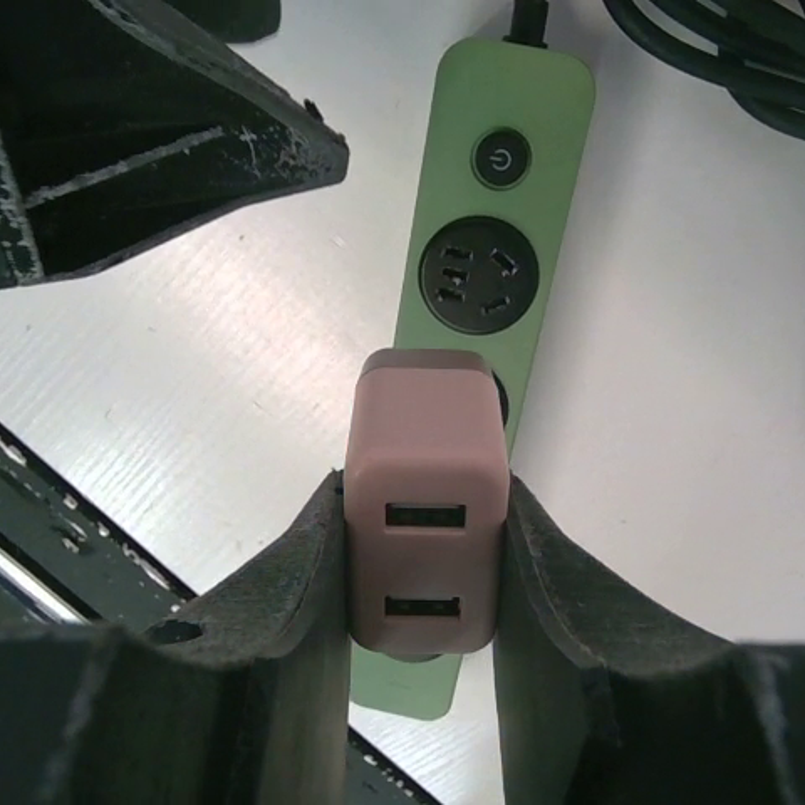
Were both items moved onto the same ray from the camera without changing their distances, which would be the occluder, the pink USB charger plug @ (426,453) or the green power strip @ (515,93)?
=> the pink USB charger plug
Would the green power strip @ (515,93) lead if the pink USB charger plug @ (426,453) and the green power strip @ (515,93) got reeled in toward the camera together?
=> no
